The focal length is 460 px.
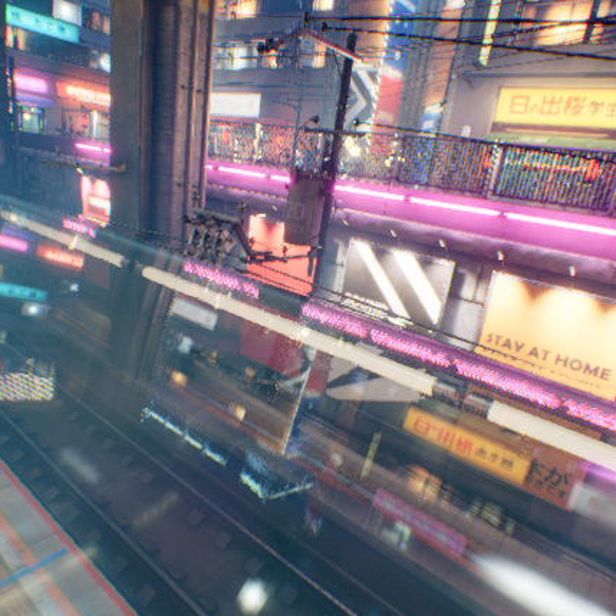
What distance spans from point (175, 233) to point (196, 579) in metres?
9.09

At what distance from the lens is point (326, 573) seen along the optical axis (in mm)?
10341

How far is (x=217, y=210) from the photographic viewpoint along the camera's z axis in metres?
15.2

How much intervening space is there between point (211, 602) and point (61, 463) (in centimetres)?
593

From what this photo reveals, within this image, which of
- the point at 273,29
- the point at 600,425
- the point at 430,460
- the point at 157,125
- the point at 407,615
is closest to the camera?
the point at 600,425

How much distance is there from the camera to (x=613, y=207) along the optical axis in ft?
30.3

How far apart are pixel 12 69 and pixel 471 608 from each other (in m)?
24.9

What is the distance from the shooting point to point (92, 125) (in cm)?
2033

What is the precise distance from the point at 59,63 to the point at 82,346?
3316 centimetres

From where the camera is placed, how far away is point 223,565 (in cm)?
996

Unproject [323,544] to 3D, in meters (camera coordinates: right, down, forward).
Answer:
(0.36, 5.51, 10.51)

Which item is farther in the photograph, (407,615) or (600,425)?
(407,615)

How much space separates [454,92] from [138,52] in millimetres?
14044

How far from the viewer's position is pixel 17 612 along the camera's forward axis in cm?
711

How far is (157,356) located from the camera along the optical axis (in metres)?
14.7

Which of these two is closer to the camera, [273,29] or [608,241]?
[608,241]

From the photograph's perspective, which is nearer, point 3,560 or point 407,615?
point 3,560

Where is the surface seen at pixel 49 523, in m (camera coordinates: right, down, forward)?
(-5.11, 4.27, 8.89)

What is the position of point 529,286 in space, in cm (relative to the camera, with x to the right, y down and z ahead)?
(437, -41, 918)

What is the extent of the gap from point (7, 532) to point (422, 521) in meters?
8.55

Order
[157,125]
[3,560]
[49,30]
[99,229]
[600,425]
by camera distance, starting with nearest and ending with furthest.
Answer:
1. [600,425]
2. [99,229]
3. [3,560]
4. [157,125]
5. [49,30]

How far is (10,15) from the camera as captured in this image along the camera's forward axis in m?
35.0

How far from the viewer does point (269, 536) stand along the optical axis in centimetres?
1092
